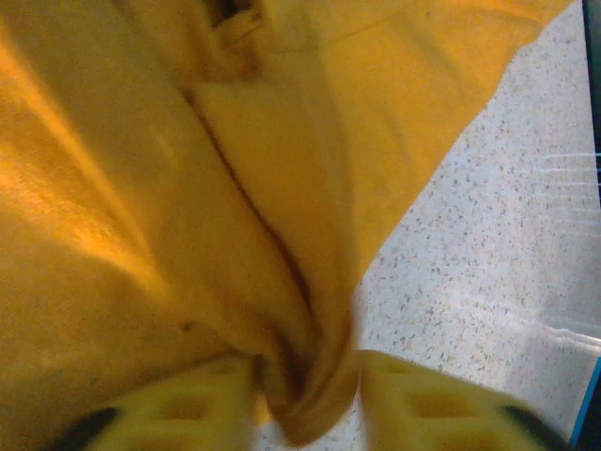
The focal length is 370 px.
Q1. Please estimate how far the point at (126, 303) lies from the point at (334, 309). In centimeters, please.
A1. 5.0 centimetres.

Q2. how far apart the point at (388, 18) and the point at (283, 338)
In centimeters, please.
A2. 11.3 centimetres.

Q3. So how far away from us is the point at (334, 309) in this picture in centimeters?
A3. 9.6 centimetres.

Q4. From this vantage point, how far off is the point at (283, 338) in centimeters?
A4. 9.5 centimetres.

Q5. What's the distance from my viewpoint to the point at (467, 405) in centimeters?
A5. 6.2 centimetres.

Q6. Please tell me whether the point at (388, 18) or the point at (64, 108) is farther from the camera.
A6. The point at (388, 18).

